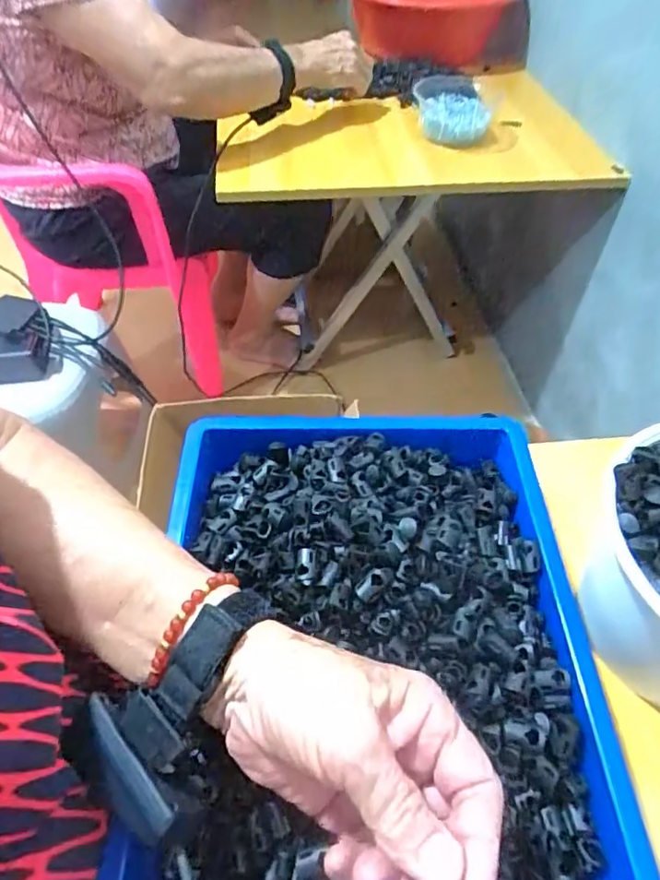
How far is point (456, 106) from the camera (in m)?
0.829
